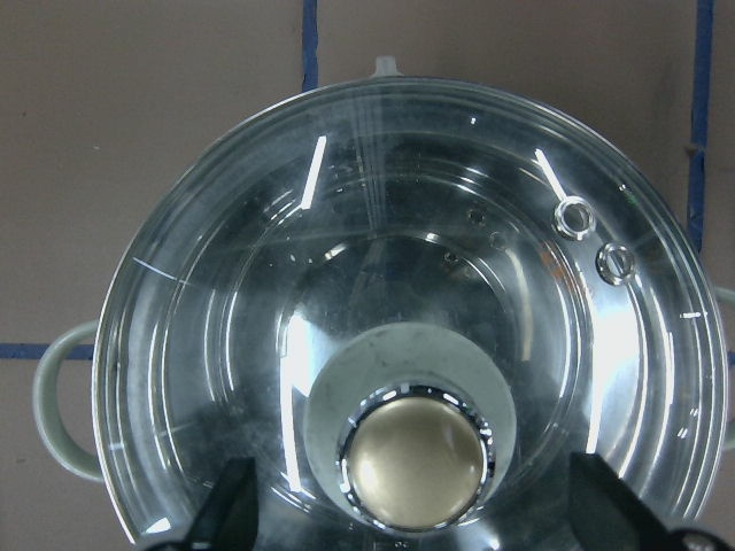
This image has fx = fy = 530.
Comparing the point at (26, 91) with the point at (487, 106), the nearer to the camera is the point at (487, 106).
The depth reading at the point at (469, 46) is 32.5 cm.
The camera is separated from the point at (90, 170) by 33.6 cm.
